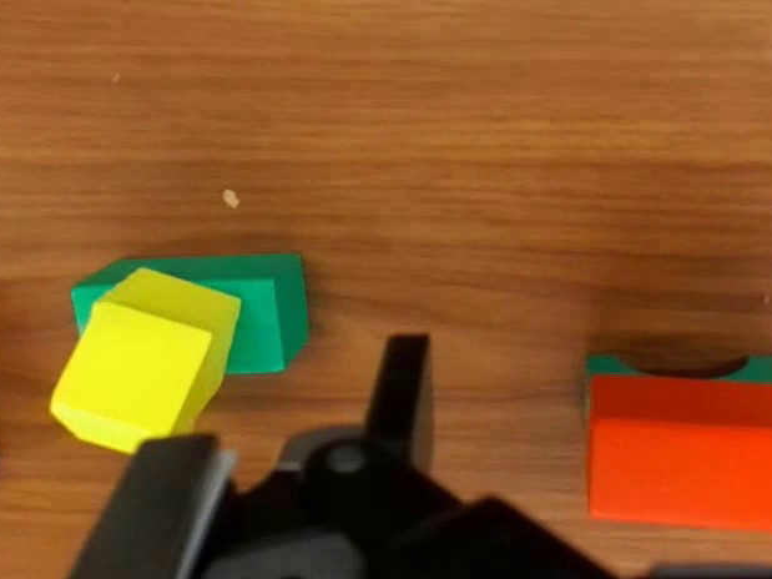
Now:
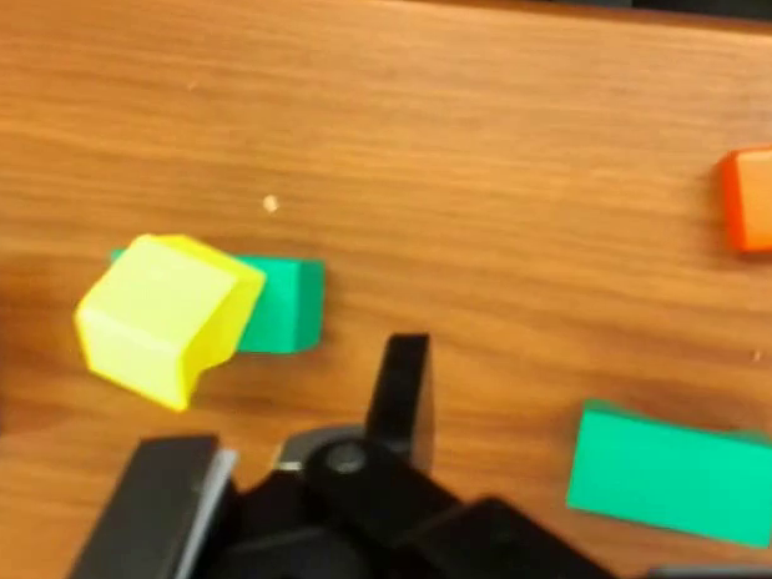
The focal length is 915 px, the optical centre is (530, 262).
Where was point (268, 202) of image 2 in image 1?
[228, 197]
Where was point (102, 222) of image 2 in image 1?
[52, 238]
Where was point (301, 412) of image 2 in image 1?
[299, 404]
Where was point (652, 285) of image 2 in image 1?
[651, 239]
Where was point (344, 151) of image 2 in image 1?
[299, 133]
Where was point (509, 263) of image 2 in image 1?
[496, 233]
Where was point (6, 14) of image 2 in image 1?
out of view
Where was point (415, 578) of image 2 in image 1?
on the gripper
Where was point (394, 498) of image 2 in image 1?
on the gripper
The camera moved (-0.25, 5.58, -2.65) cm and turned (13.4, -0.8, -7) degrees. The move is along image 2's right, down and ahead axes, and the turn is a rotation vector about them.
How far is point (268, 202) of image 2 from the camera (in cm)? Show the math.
Match in image 1: (228, 197)
Lens distortion: small
Corrected for the turn = (228, 197) rotated by (-13.4, 0.8, 7) degrees = (237, 376)
Disparity in y = 376 - 202 = 174 px
Pixels from centre = 376 - 262 = 114 px
Depth = (focal length * move down - pixels from centre * move ahead) / disparity = (915 * 5.58 - 114 * (-2.65)) / 174 = (5105.7 - (-302.1)) / 174 = 5407.8 / 174 = 31.1 cm
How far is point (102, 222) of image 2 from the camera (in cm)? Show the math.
Match in image 1: (52, 238)
Lens distortion: small
Corrected for the turn = (52, 238) rotated by (-13.4, 0.8, 7) degrees = (55, 395)
Disparity in y = 395 - 222 = 173 px
Pixels from centre = 395 - 262 = 133 px
Depth = (focal length * move down - pixels from centre * move ahead) / disparity = (915 * 5.58 - 133 * (-2.65)) / 173 = (5105.7 - (-352.45)) / 173 = 5458.15 / 173 = 31.5 cm
